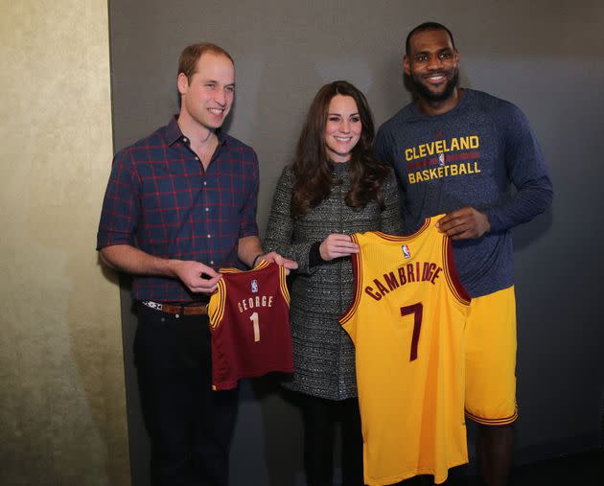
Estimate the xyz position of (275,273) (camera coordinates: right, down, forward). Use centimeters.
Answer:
(-9, 11, 202)

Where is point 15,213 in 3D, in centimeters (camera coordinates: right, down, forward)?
(-110, -11, 224)

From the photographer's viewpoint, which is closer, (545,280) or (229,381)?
(229,381)

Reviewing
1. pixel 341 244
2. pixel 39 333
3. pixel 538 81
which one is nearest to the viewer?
pixel 341 244

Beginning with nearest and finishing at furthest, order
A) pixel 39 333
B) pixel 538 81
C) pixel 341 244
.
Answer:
pixel 341 244 → pixel 39 333 → pixel 538 81

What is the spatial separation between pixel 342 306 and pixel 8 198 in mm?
1335

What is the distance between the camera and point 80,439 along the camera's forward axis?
2410 millimetres

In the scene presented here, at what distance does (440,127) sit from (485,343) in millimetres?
826

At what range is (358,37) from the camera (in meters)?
2.51

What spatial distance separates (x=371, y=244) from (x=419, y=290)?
238mm

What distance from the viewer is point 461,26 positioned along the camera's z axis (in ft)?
8.68

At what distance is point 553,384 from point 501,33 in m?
1.76

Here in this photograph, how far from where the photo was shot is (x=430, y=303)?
2.04 m

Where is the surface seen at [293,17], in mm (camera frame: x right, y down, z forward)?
(-34, -932, 2418)

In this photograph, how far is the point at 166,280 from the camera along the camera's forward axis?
2.02 meters

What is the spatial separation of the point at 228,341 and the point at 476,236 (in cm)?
92

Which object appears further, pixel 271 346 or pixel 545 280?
pixel 545 280

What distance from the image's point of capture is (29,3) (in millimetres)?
2146

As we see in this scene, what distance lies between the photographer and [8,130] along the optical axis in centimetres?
220

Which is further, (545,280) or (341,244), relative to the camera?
(545,280)

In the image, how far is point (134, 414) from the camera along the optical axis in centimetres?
244

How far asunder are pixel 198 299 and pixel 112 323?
21.5 inches

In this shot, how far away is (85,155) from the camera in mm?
2260
